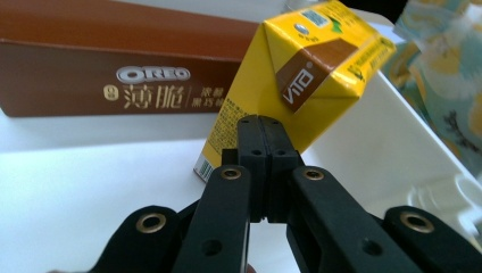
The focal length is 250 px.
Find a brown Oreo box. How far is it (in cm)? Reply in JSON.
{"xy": [101, 57], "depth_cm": 12.6}
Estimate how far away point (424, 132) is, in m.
0.134
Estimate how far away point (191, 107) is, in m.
0.180
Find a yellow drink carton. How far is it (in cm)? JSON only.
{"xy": [316, 54], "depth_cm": 8.5}
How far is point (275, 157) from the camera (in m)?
0.076
